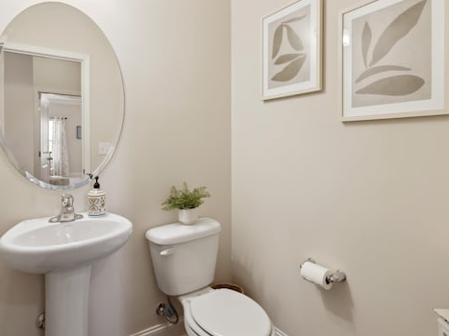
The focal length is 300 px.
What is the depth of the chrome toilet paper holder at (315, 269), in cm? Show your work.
Edges: (301, 263), (345, 280)
True size ≈ 22.1 cm
Size in the image = √((345 - 301)² + (280 - 263)²) = 47 px
Distance = focal length × true size / size in the image = 300 × 22.1 / 47 = 141.1 cm
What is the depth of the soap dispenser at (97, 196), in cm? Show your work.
Edges: (96, 176), (96, 216)
True size ≈ 19.9 cm
Size in the image = 216 - 176 = 40 px
Distance = focal length × true size / size in the image = 300 × 19.9 / 40 = 149.2 cm
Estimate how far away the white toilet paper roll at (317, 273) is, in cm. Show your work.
Edges: (299, 267), (331, 283)
True size ≈ 17.0 cm
Size in the image = √((331 - 299)² + (283 - 267)²) = 36 px
Distance = focal length × true size / size in the image = 300 × 17.0 / 36 = 141.7 cm
